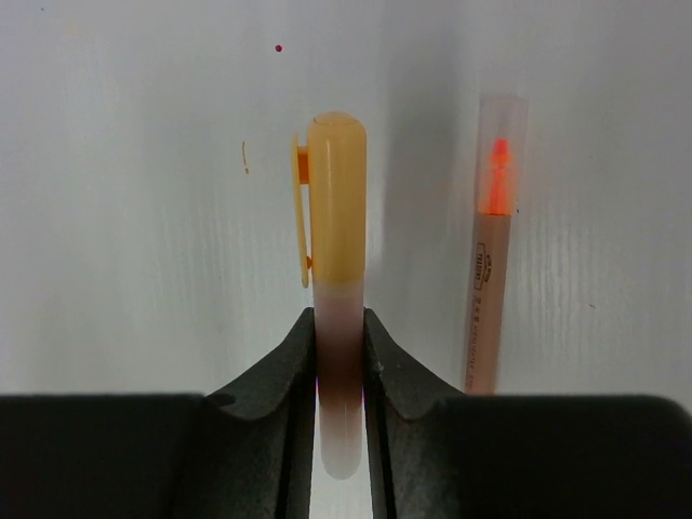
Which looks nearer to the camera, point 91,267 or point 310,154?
point 310,154

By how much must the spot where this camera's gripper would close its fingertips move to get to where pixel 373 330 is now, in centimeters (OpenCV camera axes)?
(1.0, -0.1, -2.9)

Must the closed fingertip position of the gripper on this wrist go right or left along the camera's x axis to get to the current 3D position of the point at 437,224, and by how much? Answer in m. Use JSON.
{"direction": "right", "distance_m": 0.038}

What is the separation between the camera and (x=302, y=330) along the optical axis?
0.121 meters

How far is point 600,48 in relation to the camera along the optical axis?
0.138m

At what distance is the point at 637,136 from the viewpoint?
0.139 metres

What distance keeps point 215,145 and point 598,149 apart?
0.483 ft

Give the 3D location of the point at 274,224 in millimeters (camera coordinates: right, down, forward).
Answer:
(-30, -15, 179)

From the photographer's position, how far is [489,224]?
0.149 m

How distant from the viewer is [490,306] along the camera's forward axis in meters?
0.153

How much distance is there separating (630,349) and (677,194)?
0.183ft

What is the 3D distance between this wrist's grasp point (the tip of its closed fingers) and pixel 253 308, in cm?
5.5

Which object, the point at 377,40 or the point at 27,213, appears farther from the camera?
the point at 27,213

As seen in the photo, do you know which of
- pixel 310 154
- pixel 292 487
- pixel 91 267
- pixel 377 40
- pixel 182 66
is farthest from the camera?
pixel 91 267

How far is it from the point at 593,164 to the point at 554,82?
3.1cm

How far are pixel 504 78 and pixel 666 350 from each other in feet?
0.366

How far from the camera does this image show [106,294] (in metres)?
0.210

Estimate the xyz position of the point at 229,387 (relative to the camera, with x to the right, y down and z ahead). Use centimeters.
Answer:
(-2.3, 2.5, 8.4)

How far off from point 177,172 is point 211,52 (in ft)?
0.173

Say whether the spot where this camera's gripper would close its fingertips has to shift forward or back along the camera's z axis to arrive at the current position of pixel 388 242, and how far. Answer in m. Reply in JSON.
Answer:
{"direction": "forward", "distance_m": 0.019}

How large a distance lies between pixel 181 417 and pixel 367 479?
0.179 meters

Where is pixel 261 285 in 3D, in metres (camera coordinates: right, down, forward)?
(-0.036, 0.011, 0.186)

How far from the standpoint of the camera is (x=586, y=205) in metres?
0.147

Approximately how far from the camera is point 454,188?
6.20 inches

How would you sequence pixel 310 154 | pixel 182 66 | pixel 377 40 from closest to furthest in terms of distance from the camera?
1. pixel 310 154
2. pixel 377 40
3. pixel 182 66

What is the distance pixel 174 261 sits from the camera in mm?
196

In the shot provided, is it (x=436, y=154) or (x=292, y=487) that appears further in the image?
(x=436, y=154)
